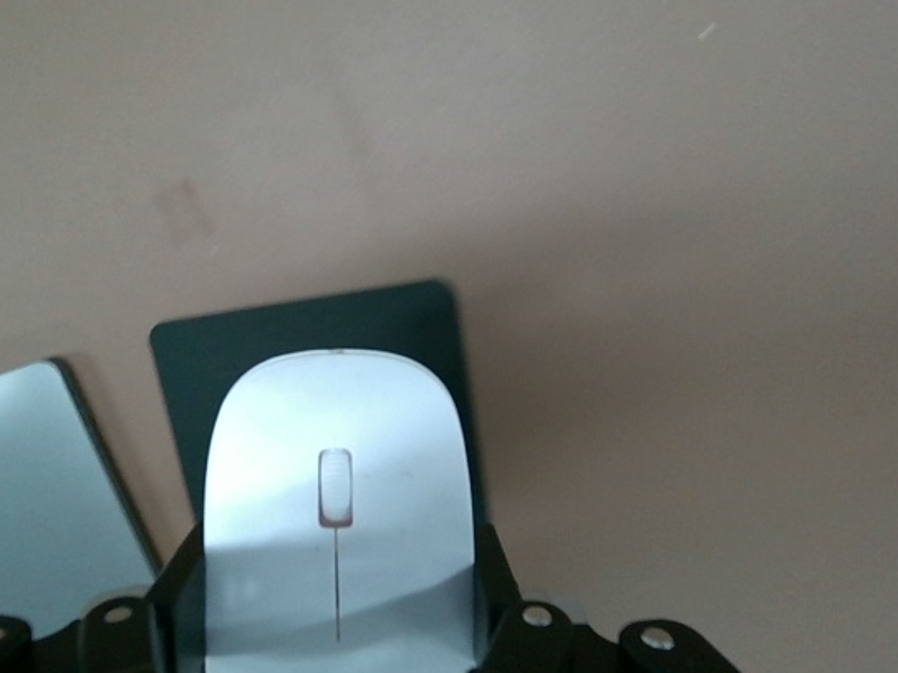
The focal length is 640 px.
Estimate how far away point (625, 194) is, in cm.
30.7
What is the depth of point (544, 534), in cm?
34.7
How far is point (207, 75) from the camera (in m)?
0.31
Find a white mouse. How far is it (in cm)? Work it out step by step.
Location: (340, 542)
Edges: (204, 525), (471, 525)
Apparent size = 471 − 204 = 267 px
Physical size ≈ 5.6 cm
Depth = focal length × physical size ÷ apparent size = 640 × 5.6 ÷ 267 = 13.4 cm
